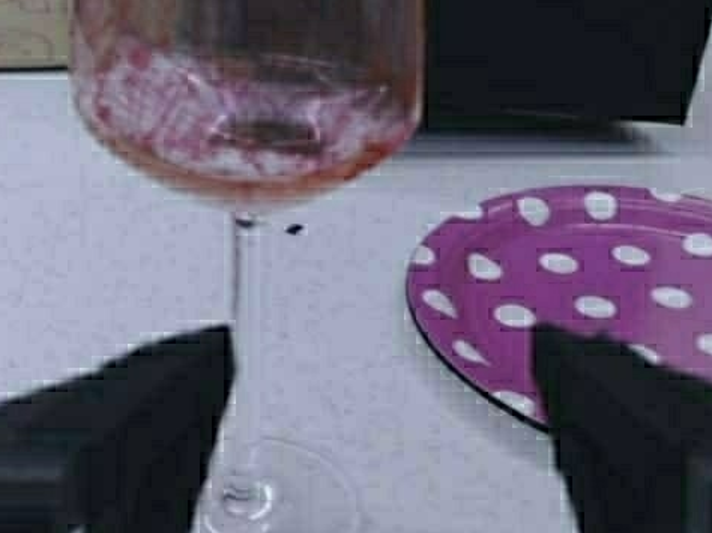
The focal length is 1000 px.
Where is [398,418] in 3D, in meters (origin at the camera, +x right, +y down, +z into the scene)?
(0.015, 0.053, 0.344)

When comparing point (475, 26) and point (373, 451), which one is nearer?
point (373, 451)

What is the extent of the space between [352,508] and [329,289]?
0.431ft

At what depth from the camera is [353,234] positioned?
460 millimetres

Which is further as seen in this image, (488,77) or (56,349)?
(488,77)

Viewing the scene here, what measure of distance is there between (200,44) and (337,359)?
0.660ft

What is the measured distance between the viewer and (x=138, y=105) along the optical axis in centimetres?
19.6

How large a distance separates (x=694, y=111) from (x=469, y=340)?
315mm

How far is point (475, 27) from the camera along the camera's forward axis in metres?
0.54

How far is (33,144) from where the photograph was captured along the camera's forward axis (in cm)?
53.8

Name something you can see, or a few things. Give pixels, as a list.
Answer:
- stem [245, 359]

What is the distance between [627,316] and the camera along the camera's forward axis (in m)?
0.40

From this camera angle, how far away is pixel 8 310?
398 mm

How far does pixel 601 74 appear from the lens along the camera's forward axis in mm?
566

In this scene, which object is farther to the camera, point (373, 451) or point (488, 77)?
point (488, 77)

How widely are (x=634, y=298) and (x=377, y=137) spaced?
0.793 ft

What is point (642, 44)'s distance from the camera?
56.3cm

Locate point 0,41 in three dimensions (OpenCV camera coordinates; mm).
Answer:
(-232, -147, 669)
